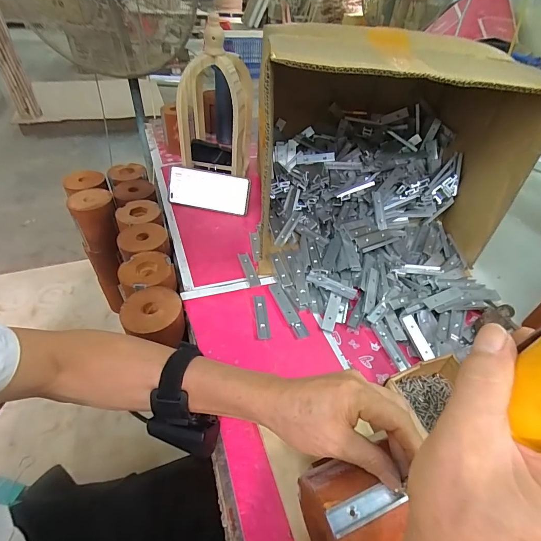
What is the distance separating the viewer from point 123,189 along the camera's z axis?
662 millimetres

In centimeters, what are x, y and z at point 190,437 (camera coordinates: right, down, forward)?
(-7.7, 16.2, 32.5)

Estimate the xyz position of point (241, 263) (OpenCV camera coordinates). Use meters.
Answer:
(-0.050, -0.013, 0.561)

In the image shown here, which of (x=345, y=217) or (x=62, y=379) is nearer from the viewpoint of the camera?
(x=62, y=379)

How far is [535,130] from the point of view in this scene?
0.425 m

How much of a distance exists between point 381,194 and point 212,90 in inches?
19.63

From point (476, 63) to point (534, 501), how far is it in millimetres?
582

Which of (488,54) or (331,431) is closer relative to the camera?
(331,431)

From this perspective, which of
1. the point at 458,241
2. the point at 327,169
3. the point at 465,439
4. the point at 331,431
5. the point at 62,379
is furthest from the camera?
the point at 327,169

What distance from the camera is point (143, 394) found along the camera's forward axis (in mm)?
308

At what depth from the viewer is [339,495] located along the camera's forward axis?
0.837ft

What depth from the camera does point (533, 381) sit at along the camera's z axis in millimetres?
133

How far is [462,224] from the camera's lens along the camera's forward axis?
0.576 meters

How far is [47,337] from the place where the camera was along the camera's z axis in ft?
1.025

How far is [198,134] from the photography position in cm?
69.8

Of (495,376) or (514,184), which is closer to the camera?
(495,376)

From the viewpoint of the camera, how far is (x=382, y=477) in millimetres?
257

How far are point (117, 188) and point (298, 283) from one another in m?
0.426

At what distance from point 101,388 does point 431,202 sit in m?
0.619

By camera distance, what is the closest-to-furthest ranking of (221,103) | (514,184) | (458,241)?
1. (514,184)
2. (458,241)
3. (221,103)

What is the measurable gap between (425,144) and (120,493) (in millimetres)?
799

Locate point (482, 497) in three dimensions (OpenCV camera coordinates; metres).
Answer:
(0.085, 0.091, 0.133)

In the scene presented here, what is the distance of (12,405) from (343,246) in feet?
2.210
